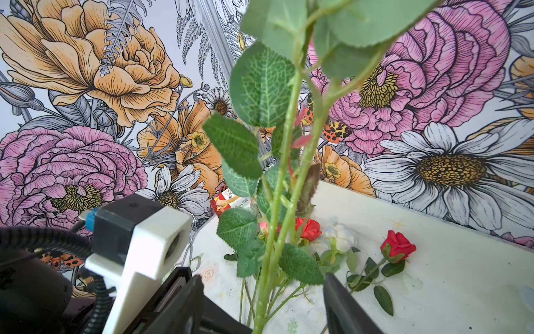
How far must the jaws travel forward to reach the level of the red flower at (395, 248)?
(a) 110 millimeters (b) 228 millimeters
b

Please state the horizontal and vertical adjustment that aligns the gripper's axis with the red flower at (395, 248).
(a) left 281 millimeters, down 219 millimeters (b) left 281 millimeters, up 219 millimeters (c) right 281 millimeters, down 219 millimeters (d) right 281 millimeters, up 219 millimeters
c

